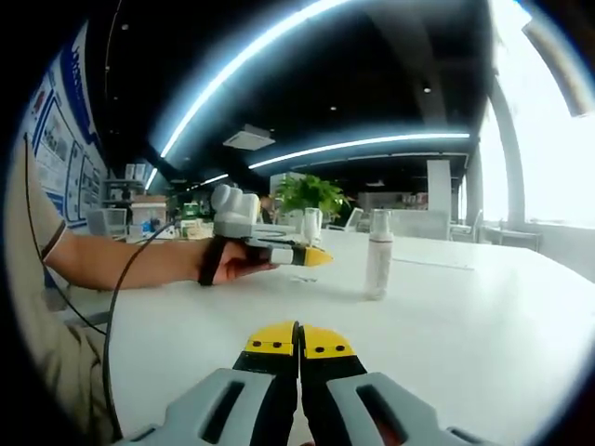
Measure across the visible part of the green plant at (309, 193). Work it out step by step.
True span ≈ 35.6 cm
Opposite edges: (276, 191), (345, 197)
Span in the image = √((345 - 276)² + (197 - 191)²) = 69 px
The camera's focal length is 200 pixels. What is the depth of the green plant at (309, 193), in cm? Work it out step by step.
Depth = focal length · true span / span in the image = 200 · 35.6 / 69 = 103.2 cm
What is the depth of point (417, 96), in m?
2.114
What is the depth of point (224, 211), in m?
0.263
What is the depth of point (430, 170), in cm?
451.0
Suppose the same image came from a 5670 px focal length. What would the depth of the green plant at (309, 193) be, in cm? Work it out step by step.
Depth = focal length · true span / span in the image = 5670 · 35.6 / 69 = 2925.4 cm
